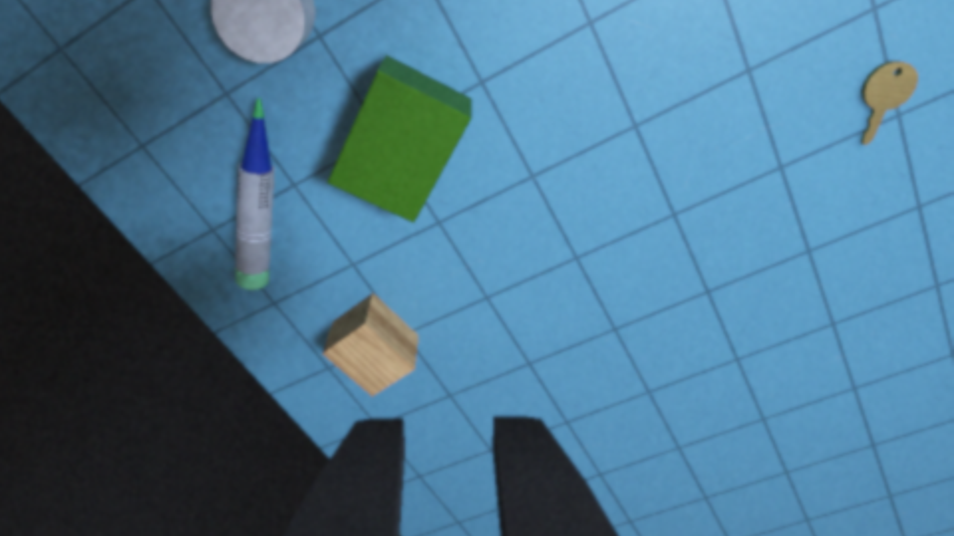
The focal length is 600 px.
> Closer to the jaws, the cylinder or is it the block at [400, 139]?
block
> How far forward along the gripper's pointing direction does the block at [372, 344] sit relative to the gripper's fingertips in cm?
19.3
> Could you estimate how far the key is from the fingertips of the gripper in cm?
30.2
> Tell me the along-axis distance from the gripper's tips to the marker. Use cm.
20.8
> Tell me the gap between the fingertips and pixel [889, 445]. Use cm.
44.1
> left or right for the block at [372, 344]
left
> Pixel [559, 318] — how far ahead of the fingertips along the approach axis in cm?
22.0
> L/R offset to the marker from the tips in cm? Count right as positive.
-9.9
